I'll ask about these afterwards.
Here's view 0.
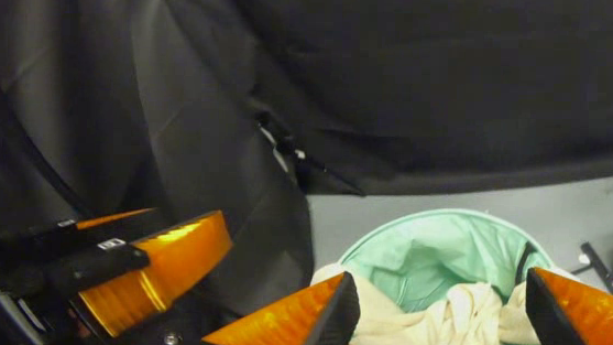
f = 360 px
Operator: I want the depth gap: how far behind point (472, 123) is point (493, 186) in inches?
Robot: about 5.4 inches
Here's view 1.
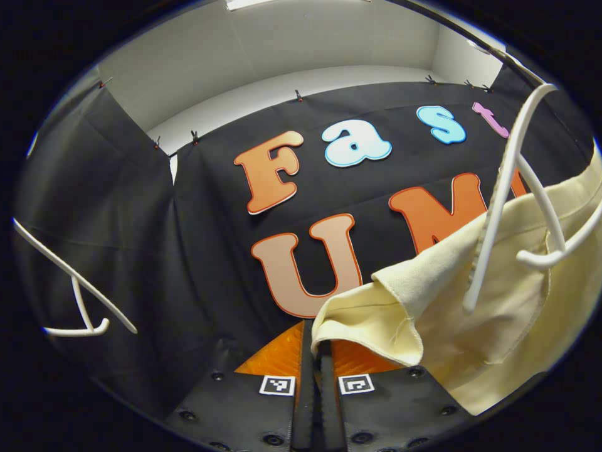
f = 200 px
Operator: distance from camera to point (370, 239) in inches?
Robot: about 20.2 inches
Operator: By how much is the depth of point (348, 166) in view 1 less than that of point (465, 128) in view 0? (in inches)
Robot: 13.5 inches
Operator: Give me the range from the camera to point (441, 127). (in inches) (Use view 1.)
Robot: about 19.5 inches
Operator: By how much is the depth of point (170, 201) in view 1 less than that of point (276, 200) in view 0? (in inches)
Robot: 19.3 inches
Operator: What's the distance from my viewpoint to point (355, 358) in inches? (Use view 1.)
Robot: about 3.4 inches
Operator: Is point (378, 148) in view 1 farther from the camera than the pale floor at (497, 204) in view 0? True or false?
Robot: false
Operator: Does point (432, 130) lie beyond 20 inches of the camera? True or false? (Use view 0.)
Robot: true
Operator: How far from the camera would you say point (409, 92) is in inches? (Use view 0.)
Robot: about 35.6 inches
